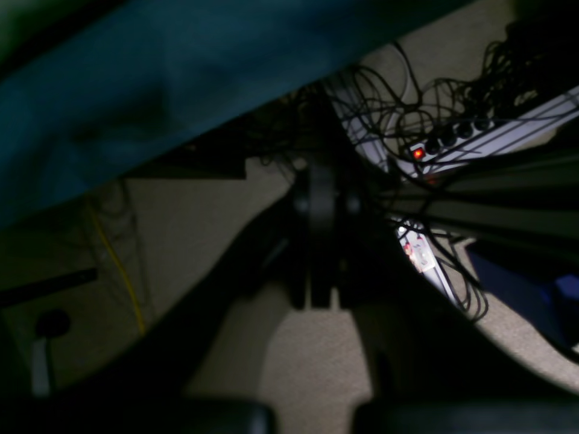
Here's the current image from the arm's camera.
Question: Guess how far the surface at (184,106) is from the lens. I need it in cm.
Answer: Roughly 12.9cm.

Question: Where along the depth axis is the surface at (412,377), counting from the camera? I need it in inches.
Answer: Roughly 2.4in.

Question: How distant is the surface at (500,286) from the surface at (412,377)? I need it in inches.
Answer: Roughly 7.7in.

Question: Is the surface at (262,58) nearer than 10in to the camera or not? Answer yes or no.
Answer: Yes.

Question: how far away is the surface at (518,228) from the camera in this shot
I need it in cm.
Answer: Roughly 18.8cm.

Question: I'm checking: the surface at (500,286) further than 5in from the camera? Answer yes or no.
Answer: Yes.

